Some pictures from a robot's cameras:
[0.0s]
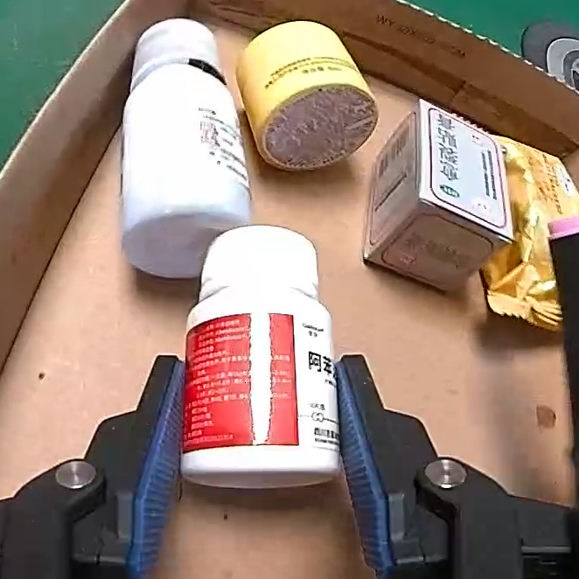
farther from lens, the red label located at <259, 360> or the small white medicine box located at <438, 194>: small white medicine box
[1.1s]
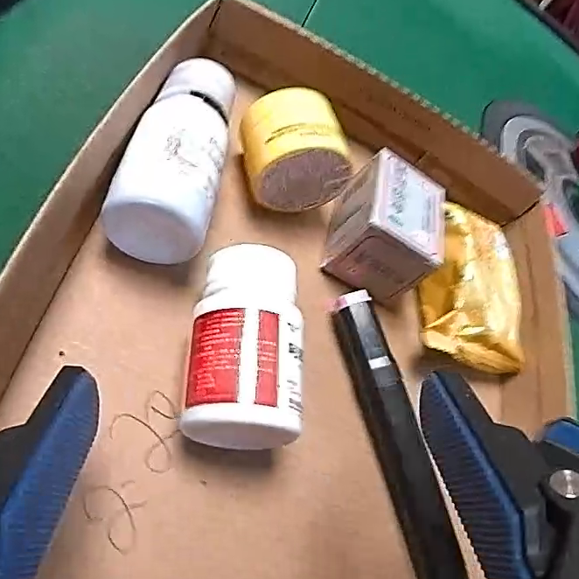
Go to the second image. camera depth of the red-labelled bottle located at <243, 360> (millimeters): 137
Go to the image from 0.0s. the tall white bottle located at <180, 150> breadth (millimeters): 32
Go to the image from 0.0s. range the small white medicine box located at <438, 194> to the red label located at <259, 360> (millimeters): 73
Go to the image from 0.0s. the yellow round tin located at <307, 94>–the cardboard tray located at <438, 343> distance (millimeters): 87
